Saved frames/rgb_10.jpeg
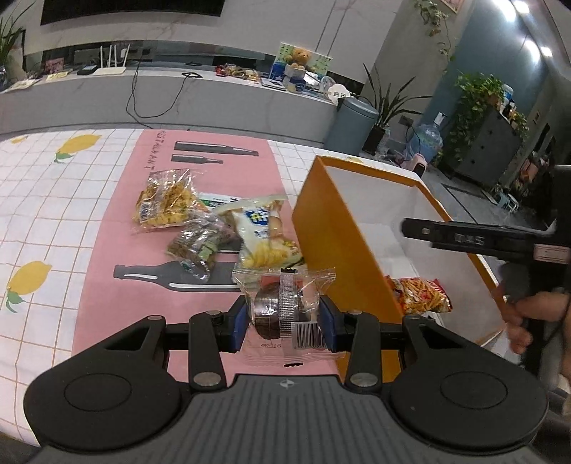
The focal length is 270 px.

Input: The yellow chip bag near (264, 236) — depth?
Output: 0.32m
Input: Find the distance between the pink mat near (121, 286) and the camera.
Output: 0.26m
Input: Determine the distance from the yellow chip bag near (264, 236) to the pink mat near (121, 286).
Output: 0.18m
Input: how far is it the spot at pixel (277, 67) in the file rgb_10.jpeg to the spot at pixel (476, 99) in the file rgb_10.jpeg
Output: 1.96m
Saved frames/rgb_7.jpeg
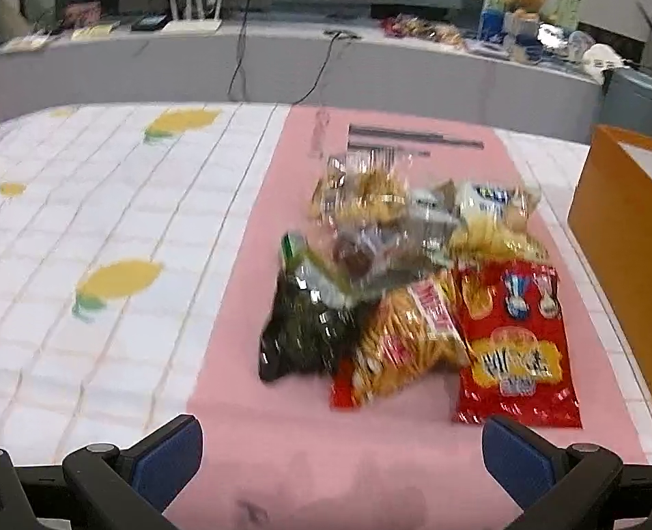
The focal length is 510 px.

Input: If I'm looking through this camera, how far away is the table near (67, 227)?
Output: 0.44m
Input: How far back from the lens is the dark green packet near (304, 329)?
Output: 0.32m
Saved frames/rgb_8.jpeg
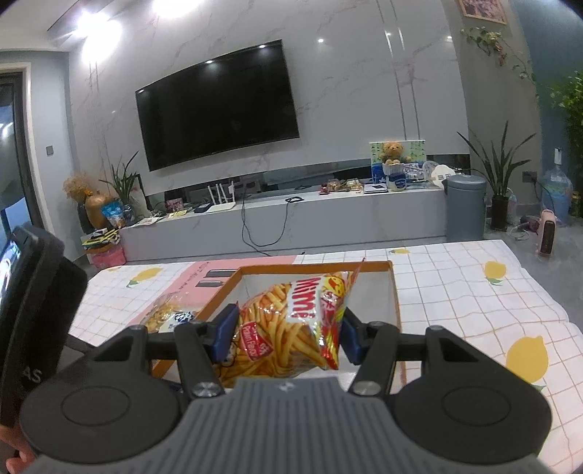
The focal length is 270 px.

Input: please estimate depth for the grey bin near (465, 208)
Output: 1.26m
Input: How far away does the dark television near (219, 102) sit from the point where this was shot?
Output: 1.62m
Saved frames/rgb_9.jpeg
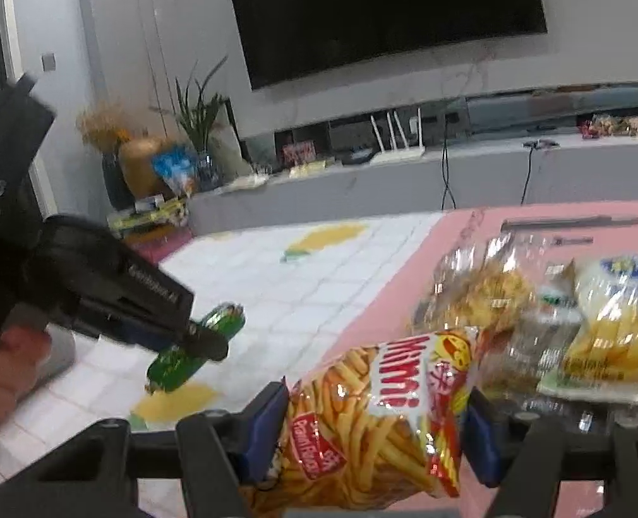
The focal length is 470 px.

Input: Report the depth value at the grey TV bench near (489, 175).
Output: 1.48m
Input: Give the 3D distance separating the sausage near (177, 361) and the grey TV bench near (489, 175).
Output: 1.41m
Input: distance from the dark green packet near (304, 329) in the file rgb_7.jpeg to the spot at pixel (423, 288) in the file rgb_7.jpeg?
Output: 0.08m
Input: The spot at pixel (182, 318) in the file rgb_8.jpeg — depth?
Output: 0.38m
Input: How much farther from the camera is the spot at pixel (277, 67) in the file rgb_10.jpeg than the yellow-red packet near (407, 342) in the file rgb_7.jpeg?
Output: 1.21m
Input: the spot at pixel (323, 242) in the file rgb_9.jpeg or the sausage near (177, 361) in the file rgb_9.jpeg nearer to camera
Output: the sausage near (177, 361) in the file rgb_9.jpeg
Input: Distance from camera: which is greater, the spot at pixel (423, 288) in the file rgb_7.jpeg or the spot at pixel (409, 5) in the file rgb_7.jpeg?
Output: the spot at pixel (409, 5) in the file rgb_7.jpeg
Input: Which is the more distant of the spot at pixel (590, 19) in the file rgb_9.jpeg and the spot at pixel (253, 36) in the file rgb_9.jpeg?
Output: the spot at pixel (253, 36) in the file rgb_9.jpeg
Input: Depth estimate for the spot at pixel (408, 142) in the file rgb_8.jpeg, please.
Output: 1.59m
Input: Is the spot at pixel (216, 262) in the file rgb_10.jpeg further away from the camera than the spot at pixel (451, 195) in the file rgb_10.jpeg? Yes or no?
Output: no
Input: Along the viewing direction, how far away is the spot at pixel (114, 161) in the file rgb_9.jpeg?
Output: 2.34m
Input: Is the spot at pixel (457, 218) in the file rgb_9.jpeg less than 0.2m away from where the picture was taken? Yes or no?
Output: no
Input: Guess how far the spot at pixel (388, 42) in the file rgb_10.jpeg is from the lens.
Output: 1.52m
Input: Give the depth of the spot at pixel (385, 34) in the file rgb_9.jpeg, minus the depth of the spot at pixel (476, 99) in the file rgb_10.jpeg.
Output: -0.25m
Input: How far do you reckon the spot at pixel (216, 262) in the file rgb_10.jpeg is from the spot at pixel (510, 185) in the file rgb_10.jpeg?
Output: 4.99m
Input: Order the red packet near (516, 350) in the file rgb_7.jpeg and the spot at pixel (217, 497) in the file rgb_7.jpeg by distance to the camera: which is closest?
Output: the spot at pixel (217, 497) in the file rgb_7.jpeg
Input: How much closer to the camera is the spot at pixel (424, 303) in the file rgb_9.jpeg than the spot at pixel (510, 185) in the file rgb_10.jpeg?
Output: 2.99m
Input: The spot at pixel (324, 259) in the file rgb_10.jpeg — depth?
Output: 0.32m
